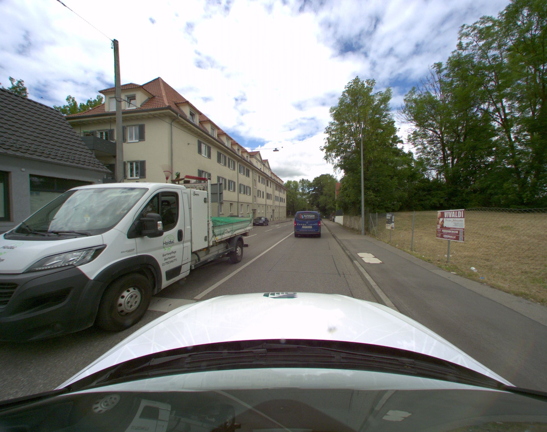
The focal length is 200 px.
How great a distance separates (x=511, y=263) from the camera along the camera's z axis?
5.15 metres

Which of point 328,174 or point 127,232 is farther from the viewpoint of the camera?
point 328,174

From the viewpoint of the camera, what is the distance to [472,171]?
18.4 meters

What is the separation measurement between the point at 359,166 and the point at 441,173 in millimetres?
12850

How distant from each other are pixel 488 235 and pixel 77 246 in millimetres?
12615

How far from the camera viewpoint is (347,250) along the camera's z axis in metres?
8.37

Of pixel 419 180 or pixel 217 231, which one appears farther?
pixel 419 180

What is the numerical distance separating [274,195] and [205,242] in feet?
164

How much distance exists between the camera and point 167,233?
4013mm

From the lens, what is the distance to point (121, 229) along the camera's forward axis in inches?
110

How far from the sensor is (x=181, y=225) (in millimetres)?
3902

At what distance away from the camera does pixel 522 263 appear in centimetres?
511

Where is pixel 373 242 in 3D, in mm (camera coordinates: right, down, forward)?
(4928, 1388, 10542)

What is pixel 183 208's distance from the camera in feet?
13.2

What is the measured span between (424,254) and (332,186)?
56.2 metres

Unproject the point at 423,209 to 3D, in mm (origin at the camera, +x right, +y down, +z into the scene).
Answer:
(14733, -545, 20629)

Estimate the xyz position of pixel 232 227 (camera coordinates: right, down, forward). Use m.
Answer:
(-1.36, 0.39, 6.16)

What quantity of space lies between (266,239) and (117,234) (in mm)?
10777

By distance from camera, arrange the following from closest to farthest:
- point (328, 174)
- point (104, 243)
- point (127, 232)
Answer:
point (104, 243) < point (127, 232) < point (328, 174)

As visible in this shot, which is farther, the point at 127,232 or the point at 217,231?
the point at 217,231

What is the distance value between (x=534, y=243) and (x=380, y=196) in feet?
32.1

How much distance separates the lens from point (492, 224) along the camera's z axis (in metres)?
10.1

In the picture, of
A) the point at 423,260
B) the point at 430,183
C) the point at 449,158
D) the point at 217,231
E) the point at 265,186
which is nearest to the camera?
the point at 217,231
